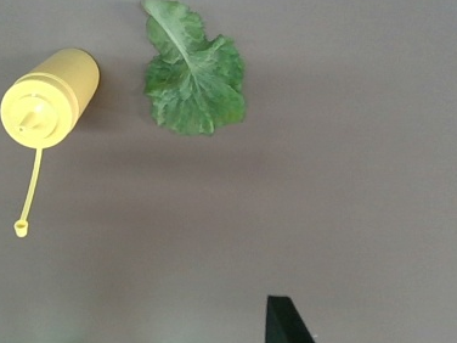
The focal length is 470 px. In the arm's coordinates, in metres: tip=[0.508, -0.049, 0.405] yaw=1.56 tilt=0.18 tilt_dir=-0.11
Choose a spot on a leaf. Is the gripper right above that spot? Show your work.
Leaf: at (193, 77)
Going straight down, the gripper lands at: (156, 84)
Gap right in the picture ≈ 0.043 m
Gap up in the picture ≈ 0.009 m
Picture right, in the arm's axes = (cos(yaw), sin(yaw)) = (cos(1.56), sin(1.56)) = (0.011, 1.000)
Picture up, in the arm's axes = (-sin(yaw), cos(yaw)) = (-1.000, 0.011)
Move = gap right · picture right + gap up · picture up = 0.043 · (0.011, 1.000) + 0.009 · (-1.000, 0.011) = (-0.009, 0.043) m
New position = tip + move = (0.508, -0.049) + (-0.009, 0.043) = (0.499, -0.006) m
Length of the move = √((-0.009)² + 0.043²) = 0.044 m
Lined up (within 0.02 m)? 0.044 ≥ 0.02, so no
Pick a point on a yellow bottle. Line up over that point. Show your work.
Yellow bottle: at (45, 102)
Going straight down, the gripper lands at: (156, 84)
Gap right in the picture ≈ -0.088 m
Gap up in the picture ≈ 0.016 m, ignoring height (the point only appears below the landing spot because of the viewpoint)
Picture right, in the arm's axes = (cos(yaw), sin(yaw)) = (cos(1.56), sin(1.56)) = (0.011, 1.000)
Picture up, in the arm's axes = (-sin(yaw), cos(yaw)) = (-1.000, 0.011)
Move = gap right · picture right + gap up · picture up = -0.088 · (0.011, 1.000) + 0.016 · (-1.000, 0.011) = (-0.017, -0.088) m
New position = tip + move = (0.508, -0.049) + (-0.017, -0.088) = (0.491, -0.137) m
Length of the move = √((-0.017)² + (-0.088)²) = 0.090 m
Already lined up (within 0.02 m)? 0.090 ≥ 0.02, so no
